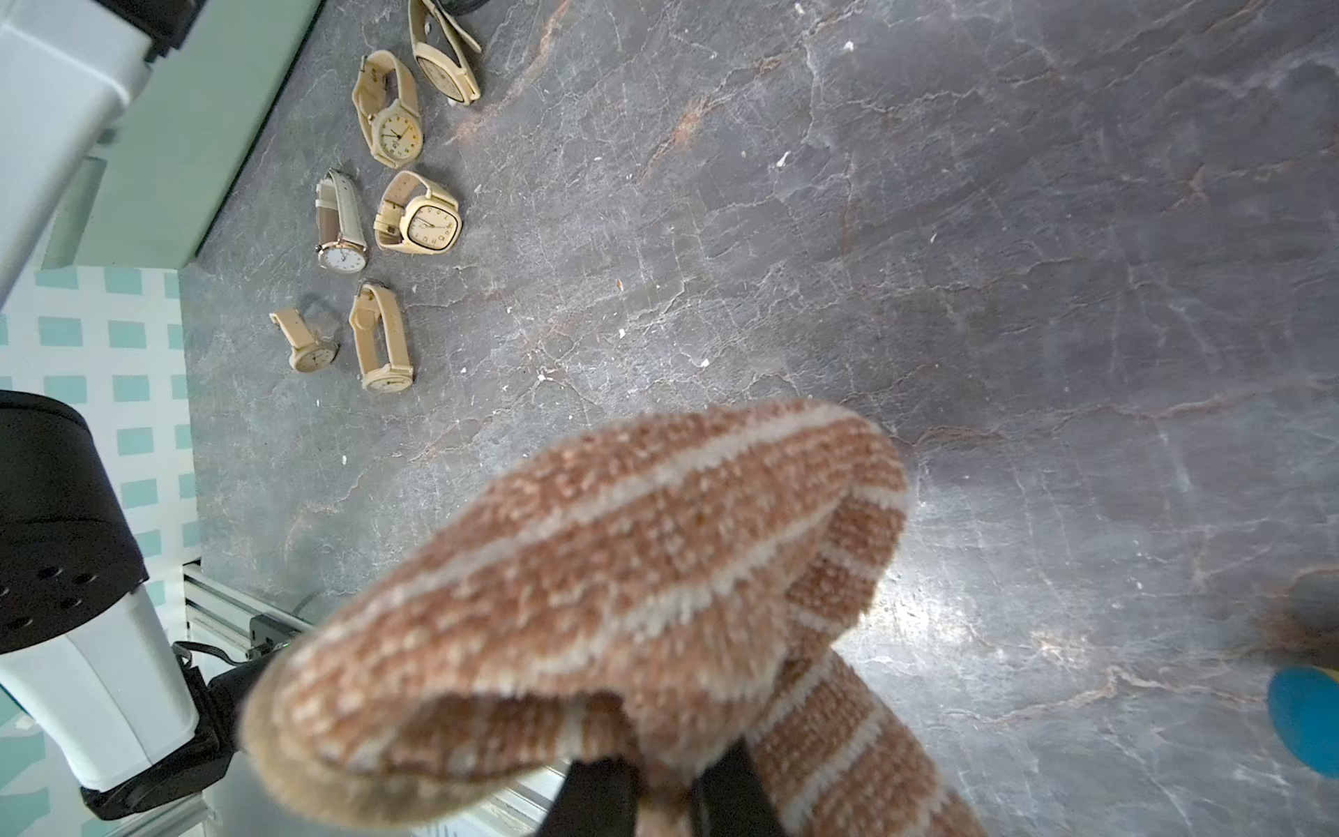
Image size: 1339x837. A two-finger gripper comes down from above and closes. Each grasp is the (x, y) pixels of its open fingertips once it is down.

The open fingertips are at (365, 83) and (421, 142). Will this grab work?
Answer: Yes

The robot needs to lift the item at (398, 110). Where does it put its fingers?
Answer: [[393, 179], [399, 41]]

